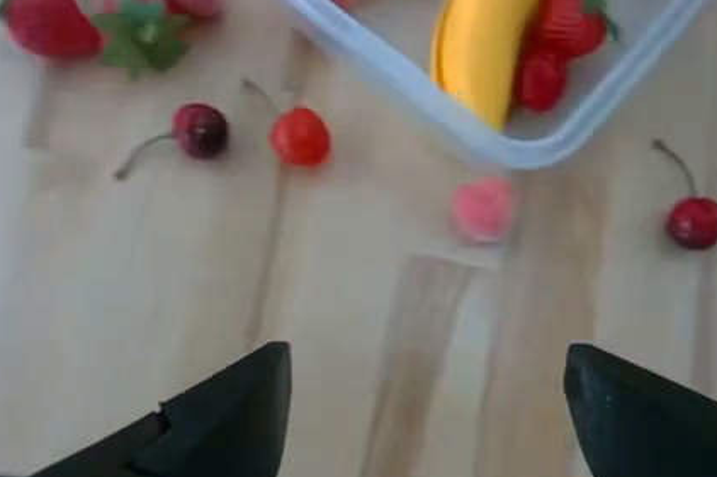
**i wonder if the small red strawberry near (542, 68) is wider than 1cm
Answer yes or no.**
Yes.

**i need the depth for the small red strawberry near (542, 68)
Use cm. Number only.**
22.7

